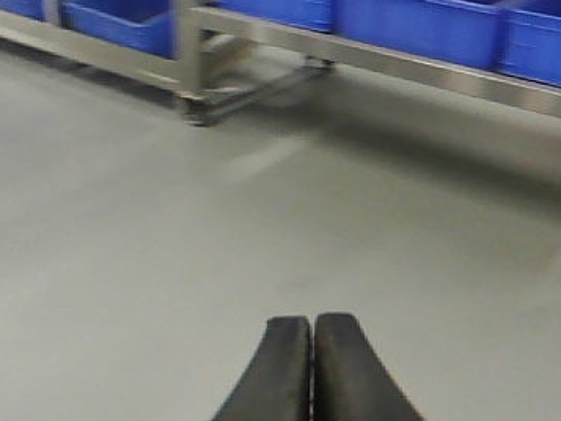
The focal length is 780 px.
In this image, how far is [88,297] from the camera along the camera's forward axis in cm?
172.9

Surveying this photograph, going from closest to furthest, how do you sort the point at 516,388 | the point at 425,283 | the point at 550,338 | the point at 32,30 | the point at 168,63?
the point at 516,388
the point at 550,338
the point at 425,283
the point at 168,63
the point at 32,30

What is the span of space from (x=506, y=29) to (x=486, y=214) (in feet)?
1.641

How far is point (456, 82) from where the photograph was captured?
75.08 inches

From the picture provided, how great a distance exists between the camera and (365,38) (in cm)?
209.9

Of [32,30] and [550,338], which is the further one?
[32,30]

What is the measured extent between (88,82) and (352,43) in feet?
3.915

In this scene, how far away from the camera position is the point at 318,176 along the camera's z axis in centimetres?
225.4

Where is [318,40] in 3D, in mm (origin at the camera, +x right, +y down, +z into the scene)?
(104, -470, 2121)

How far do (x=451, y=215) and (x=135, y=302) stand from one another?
86.6 centimetres

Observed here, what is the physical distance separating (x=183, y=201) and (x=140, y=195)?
0.123 m

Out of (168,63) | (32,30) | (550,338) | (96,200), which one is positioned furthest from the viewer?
(32,30)

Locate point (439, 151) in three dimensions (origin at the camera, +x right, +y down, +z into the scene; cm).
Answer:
(49.6, -18.5, 241.2)

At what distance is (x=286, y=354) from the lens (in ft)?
0.335

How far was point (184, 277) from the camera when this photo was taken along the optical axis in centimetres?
180.5

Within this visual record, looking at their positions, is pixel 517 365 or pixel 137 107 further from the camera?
pixel 137 107

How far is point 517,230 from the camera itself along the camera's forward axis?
2.007 m

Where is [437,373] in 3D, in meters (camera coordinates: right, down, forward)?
(0.309, 0.319, 1.535)

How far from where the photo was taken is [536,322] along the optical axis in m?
1.674

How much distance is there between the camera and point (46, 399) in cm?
145.9

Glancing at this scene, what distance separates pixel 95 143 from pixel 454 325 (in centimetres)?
129.4

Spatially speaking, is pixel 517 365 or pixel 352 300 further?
pixel 352 300

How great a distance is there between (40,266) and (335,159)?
3.069 ft
